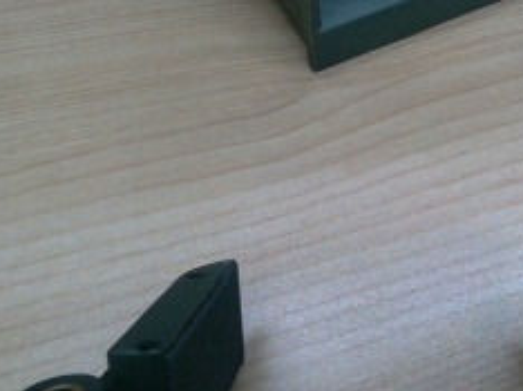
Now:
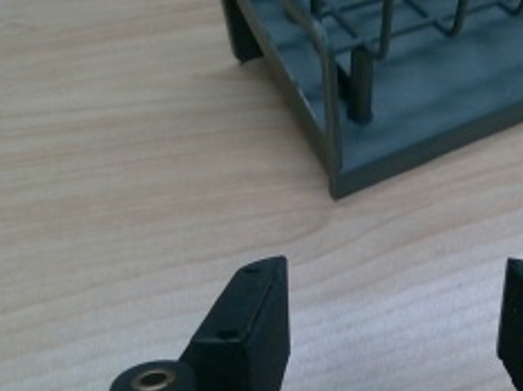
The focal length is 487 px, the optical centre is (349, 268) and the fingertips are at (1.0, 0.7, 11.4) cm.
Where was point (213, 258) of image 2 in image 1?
[174, 133]
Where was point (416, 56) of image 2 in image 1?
out of view
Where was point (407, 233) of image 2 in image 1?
[399, 102]
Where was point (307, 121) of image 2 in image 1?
out of view
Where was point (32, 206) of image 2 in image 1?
out of view
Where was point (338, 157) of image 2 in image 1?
[315, 14]
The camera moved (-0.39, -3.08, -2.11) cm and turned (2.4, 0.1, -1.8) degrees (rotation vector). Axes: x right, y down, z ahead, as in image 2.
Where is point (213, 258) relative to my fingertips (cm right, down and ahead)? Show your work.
In image 1: (174, 133)
Lens distortion: small
Corrected for the turn = (174, 133) rotated by (-2.4, -0.1, 1.8) degrees = (179, 149)
Disparity in y = 149 - 258 = -109 px
Pixels from centre = 149 - 268 = -119 px
Depth = (focal length * move down - pixels from centre * move ahead) / disparity = (487 * (-3.08) - (-119) * (-2.11)) / (-109) = (-1499.96 - 251.09) / (-109) = -1751.05 / (-109) = 16.1 cm
Right of the camera = (x - centre x) * depth / focal length = (213 - 349) * 16.1 / 487 = -4.5 cm
Down from the camera = (y - centre y) * depth / focal length = (258 - 268) * 16.1 / 487 = -0.3 cm
From the fingertips = (right, down, depth) - fingertips = (-4.5, -0.3, 16.1) - (1.0, 0.7, 11.4) = (-5.5, -1.0, 4.7) cm
Between the fingers? no
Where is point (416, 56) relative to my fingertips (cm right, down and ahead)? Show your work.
In image 1: out of view, so can't triangulate
Estimated depth: about 18.7 cm
Right of the camera = (x - centre x) * depth / focal length = (416 - 349) * 18.7 / 487 = 2.6 cm
Down from the camera = (y - centre y) * depth / focal length = (56 - 268) * 18.7 / 487 = -8.1 cm
From the fingertips = (right, down, depth) - fingertips = (2.6, -8.1, 18.7) - (1.0, 0.7, 11.4) = (1.6, -8.8, 7.3) cm
Between the fingers? no
